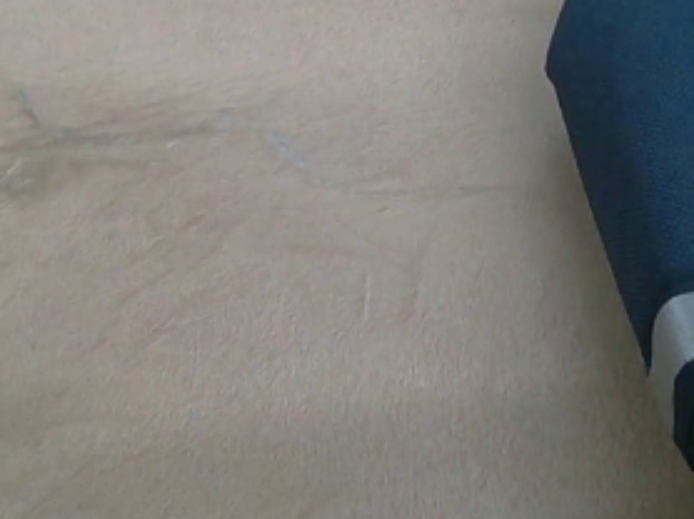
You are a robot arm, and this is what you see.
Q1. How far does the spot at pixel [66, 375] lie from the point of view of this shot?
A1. 18.0 cm.

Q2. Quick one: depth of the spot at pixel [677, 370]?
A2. 13.6 cm.

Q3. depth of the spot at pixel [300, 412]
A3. 17.4 cm.

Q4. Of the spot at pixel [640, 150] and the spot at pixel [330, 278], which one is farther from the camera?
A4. The spot at pixel [330, 278].

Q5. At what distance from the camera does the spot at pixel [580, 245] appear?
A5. 19.3 cm.

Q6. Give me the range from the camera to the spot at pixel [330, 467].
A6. 16.7 cm.

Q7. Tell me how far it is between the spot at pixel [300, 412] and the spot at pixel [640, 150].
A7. 7.3 cm.

